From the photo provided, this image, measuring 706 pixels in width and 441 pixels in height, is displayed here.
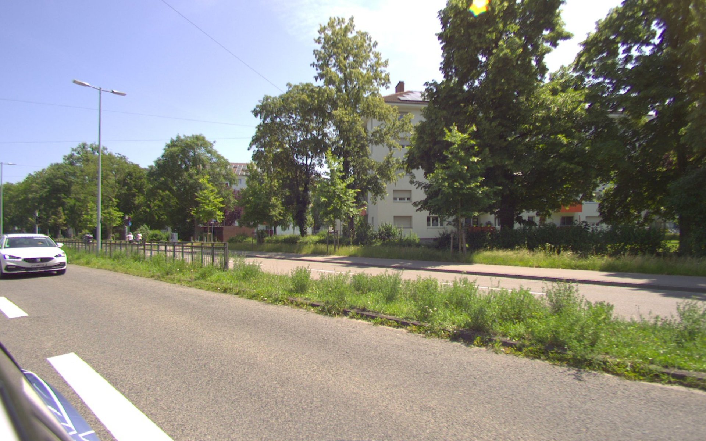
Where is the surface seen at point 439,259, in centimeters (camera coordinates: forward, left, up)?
(1692, -422, -180)

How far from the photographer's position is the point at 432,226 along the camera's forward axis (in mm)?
38326

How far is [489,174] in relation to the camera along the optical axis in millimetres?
19395

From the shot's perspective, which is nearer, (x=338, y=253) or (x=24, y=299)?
(x=24, y=299)

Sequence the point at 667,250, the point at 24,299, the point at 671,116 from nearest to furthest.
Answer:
the point at 24,299 → the point at 667,250 → the point at 671,116

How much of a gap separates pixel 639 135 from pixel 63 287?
1012 inches

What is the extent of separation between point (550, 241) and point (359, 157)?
14249 mm

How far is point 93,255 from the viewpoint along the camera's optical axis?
2027 cm

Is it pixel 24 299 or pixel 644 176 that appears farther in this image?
pixel 644 176

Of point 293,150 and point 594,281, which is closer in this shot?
point 594,281

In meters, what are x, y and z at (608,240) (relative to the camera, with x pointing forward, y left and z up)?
(15.98, -11.37, -0.91)

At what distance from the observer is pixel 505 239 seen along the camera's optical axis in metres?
18.9

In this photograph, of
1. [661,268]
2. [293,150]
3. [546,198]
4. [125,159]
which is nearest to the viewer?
[661,268]

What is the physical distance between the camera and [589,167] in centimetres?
1726

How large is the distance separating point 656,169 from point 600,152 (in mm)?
5132

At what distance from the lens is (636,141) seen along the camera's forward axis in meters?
19.5

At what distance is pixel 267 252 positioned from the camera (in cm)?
2568

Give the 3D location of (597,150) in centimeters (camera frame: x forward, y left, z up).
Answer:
(1728, -1176, 316)

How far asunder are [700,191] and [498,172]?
24.5ft

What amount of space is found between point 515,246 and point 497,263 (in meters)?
4.47

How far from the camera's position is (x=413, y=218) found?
37764 mm

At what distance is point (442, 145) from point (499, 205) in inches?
214

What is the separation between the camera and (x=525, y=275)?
12.0 metres
